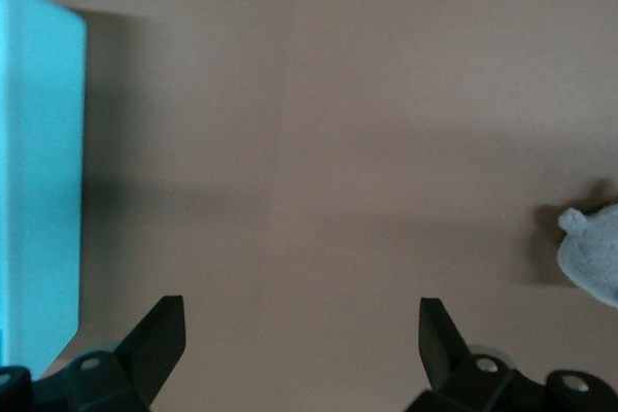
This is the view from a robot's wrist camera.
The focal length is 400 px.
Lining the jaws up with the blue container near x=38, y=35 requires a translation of 19.1 centimetres to the left and 14.5 centimetres up.
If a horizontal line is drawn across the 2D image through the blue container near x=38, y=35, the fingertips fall below it.
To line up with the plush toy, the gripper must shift right.
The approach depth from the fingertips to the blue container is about 12.4 centimetres.
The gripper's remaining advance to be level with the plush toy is 17.1 centimetres.
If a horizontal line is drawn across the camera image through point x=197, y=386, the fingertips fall above it.
